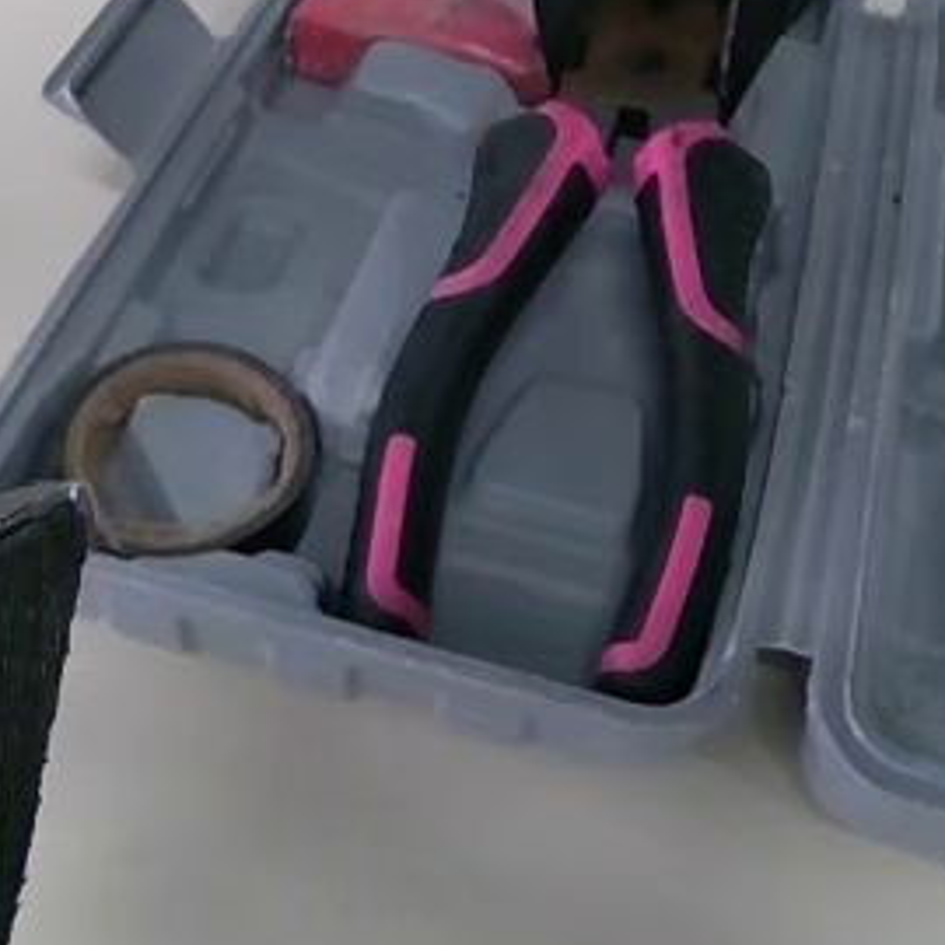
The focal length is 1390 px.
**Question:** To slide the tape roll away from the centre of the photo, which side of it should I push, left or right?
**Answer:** right

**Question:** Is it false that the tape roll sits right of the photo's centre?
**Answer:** yes

